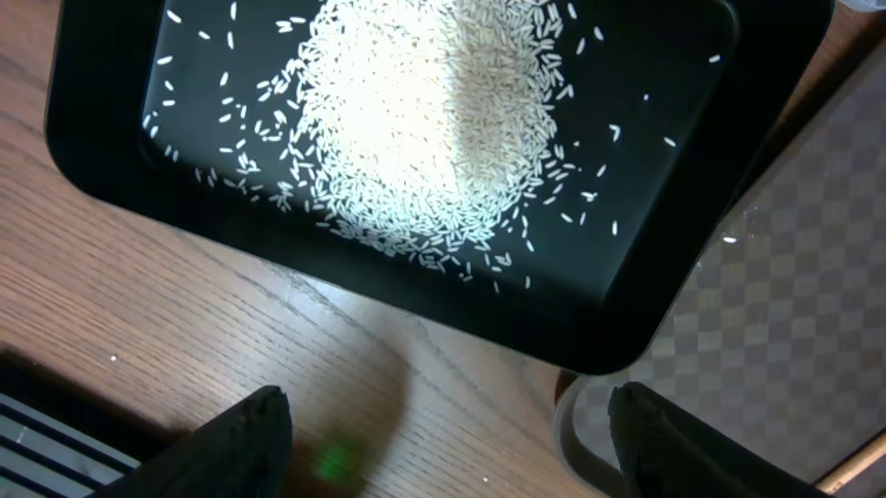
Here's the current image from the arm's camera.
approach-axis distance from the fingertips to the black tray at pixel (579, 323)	0.126m
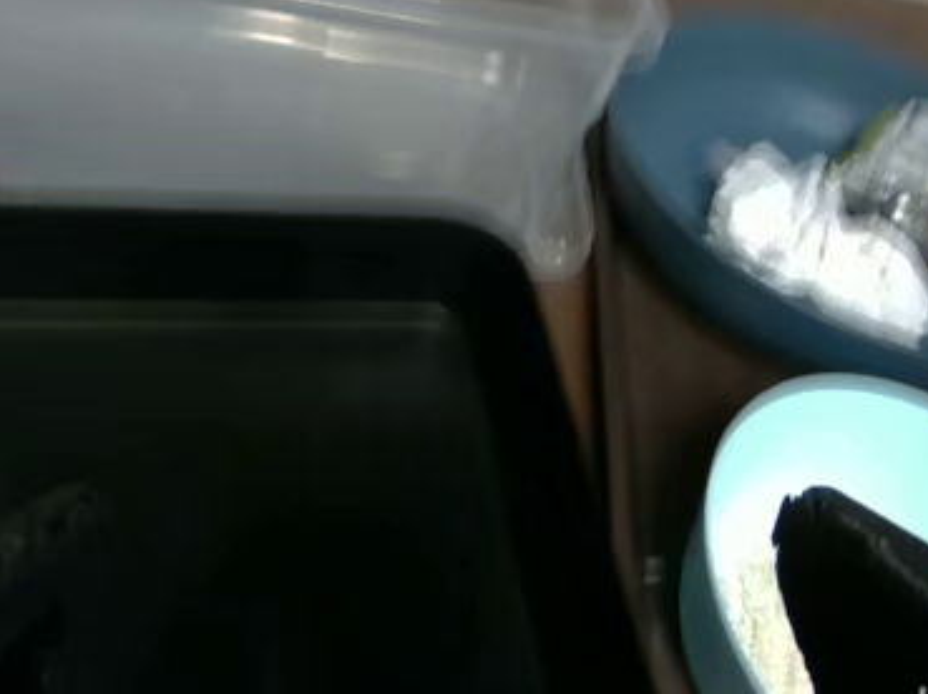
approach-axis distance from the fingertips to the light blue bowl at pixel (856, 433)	0.122m
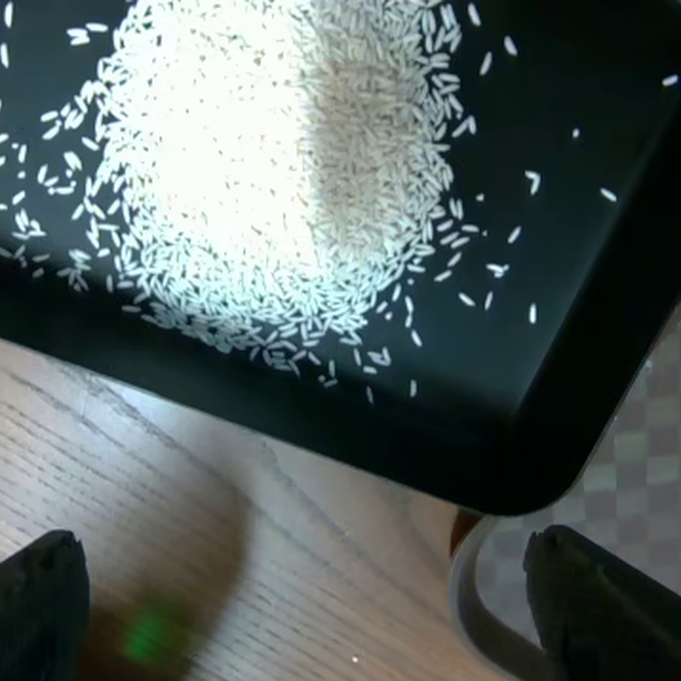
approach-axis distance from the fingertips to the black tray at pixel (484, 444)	0.126m
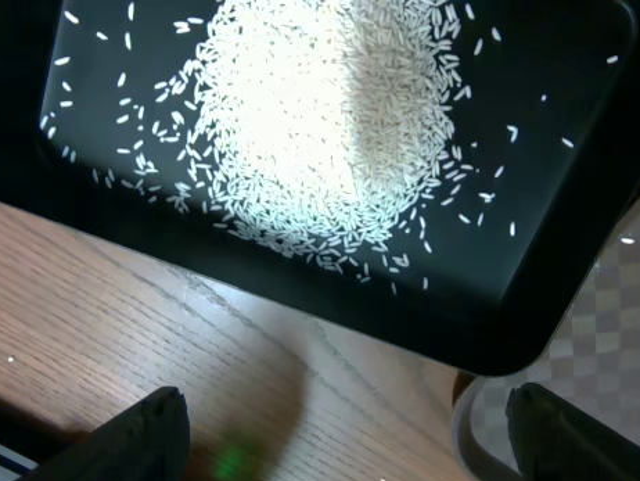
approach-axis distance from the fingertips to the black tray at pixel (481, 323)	0.126m
